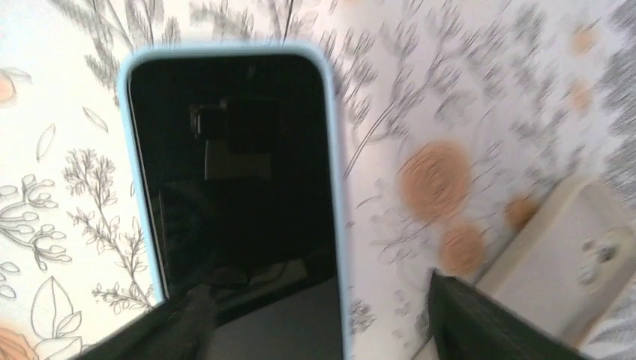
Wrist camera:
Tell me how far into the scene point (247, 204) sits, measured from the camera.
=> 133 mm
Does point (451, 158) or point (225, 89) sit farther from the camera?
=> Point (451, 158)
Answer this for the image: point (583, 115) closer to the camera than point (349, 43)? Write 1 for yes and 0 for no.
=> 0
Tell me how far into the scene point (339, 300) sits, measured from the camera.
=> 154 mm
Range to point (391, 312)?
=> 162 mm
